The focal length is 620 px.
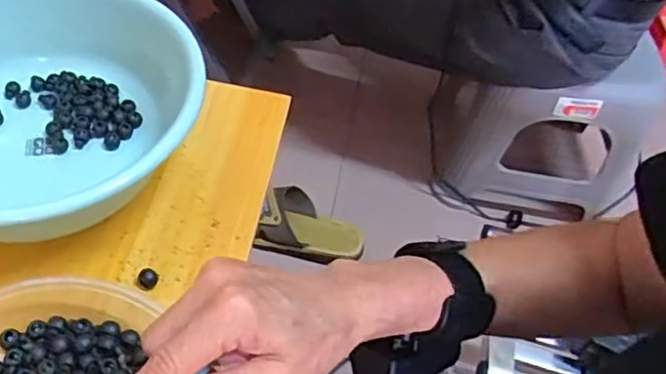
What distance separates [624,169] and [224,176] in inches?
32.79

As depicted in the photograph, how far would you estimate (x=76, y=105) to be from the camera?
1.851 ft

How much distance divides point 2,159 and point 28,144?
0.03 metres

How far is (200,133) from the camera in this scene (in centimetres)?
58.8

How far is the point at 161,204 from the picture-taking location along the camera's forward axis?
527 mm

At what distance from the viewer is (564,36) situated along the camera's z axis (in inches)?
37.33

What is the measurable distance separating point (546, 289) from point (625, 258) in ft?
0.15

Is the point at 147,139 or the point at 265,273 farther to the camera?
the point at 147,139

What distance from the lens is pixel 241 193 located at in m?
0.55

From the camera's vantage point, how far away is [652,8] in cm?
95.0

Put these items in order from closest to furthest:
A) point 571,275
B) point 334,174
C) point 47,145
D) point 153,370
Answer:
point 153,370 < point 571,275 < point 47,145 < point 334,174

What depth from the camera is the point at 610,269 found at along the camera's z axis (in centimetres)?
40.0

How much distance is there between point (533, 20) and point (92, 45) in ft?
2.06

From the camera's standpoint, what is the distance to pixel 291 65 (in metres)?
1.38

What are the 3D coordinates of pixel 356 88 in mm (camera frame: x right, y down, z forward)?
(39, -219, 1398)

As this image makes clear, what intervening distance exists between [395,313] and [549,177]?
2.996ft

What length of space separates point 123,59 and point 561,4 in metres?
0.62

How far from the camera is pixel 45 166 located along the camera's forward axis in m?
0.53

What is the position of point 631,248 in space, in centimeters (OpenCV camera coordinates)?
(15.8, 3.2, 40.1)

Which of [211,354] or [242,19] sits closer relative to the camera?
[211,354]

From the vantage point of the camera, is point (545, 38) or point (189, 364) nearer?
point (189, 364)

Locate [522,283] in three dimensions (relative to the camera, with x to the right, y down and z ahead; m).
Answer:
(0.102, 0.054, 0.399)

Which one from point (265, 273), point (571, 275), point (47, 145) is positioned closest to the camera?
point (265, 273)
